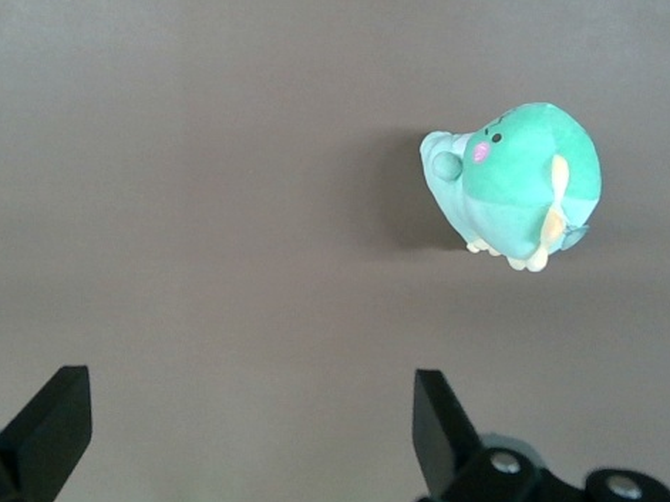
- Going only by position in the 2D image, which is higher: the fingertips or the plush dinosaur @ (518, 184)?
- The plush dinosaur @ (518, 184).
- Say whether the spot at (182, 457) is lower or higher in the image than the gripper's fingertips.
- Lower.
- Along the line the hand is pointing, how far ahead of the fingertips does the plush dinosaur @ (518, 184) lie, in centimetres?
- Approximately 25 cm.
